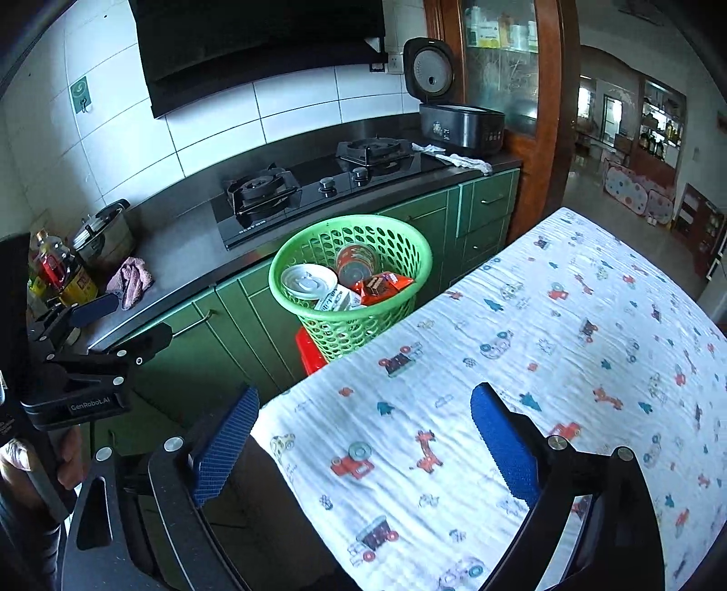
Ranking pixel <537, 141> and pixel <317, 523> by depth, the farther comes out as pixel <537, 141>.
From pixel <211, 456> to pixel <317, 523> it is 207 millimetres.
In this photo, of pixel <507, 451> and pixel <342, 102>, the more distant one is pixel <342, 102>.
